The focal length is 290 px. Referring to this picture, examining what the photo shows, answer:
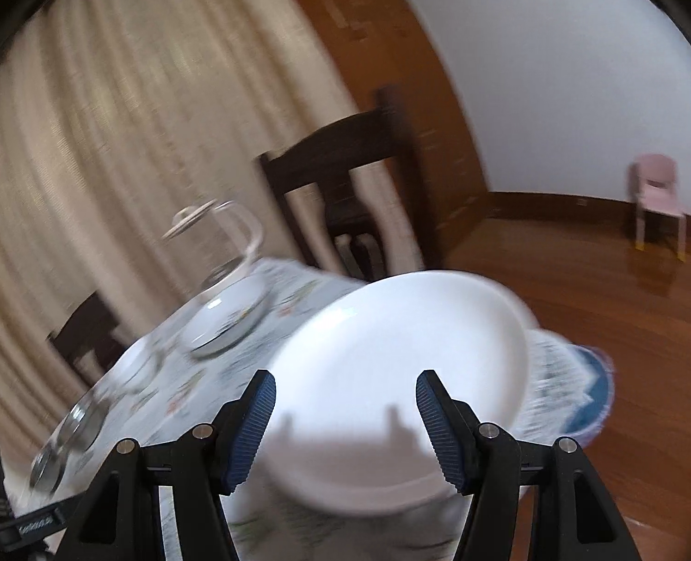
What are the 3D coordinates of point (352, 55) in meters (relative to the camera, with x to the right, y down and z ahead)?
(0.033, -1.169, 1.136)

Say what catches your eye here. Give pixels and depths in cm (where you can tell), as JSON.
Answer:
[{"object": "small white plate", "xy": [402, 327], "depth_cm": 23.9}, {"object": "small pink chair", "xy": [656, 198]}]

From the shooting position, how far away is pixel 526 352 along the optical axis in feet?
0.450

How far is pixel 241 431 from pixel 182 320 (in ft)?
1.991

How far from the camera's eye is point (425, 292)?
23.9 centimetres

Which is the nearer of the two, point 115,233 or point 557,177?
point 115,233

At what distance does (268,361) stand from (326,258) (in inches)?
18.41

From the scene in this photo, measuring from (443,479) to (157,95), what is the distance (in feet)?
3.621

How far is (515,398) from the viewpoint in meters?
0.123

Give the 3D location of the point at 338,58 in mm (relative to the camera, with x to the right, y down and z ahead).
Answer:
(-36, -1112, 1104)

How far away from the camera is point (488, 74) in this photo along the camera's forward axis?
134.0 centimetres

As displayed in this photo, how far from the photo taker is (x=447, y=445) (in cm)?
7.2

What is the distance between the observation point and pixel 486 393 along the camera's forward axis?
150 mm

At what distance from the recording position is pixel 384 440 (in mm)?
160

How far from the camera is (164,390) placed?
0.343 m

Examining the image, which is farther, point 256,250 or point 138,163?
point 138,163

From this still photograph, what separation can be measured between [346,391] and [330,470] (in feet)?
0.234

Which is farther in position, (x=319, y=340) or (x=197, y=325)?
(x=197, y=325)
